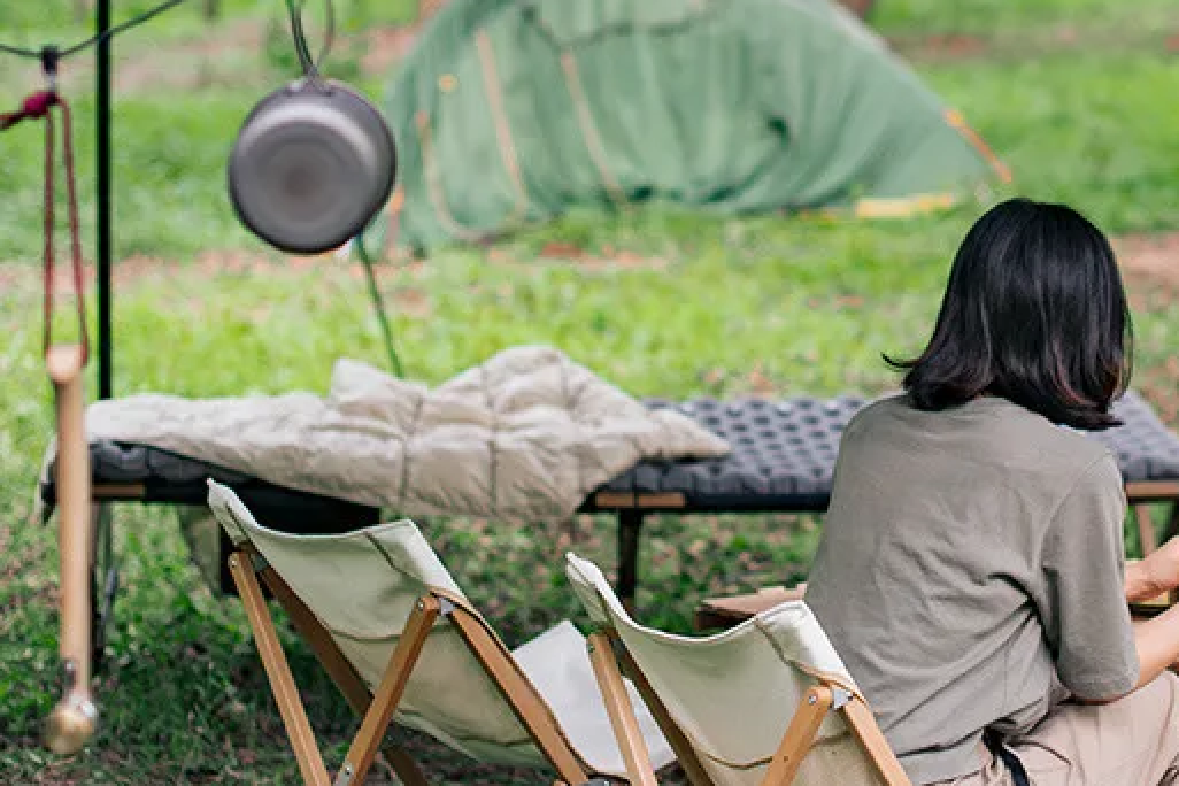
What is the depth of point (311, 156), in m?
4.50
